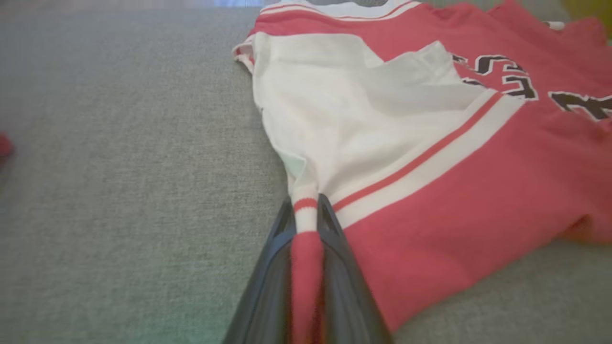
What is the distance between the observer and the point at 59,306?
0.078 metres

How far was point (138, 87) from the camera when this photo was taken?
140mm

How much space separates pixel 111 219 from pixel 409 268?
4.78 inches

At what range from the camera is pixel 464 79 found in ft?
0.492

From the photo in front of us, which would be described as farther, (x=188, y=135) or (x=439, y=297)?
(x=188, y=135)

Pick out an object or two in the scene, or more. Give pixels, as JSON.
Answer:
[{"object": "pinched cloth", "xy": [306, 225]}]

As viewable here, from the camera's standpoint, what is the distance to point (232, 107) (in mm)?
133

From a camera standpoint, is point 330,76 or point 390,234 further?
point 330,76

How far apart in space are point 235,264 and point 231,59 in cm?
13.9

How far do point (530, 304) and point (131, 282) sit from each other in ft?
0.517

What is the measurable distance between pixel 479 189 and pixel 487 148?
0.026 metres

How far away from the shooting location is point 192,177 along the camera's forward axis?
0.108 metres

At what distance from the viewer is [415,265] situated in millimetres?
88

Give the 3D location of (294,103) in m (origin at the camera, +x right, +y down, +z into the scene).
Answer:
(-0.006, -0.043, 0.128)

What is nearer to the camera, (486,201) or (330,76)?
(486,201)

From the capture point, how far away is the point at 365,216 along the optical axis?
0.325 ft

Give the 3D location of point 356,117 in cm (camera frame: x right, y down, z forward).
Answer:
(2.7, -3.4, 12.4)

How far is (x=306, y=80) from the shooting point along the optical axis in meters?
0.137
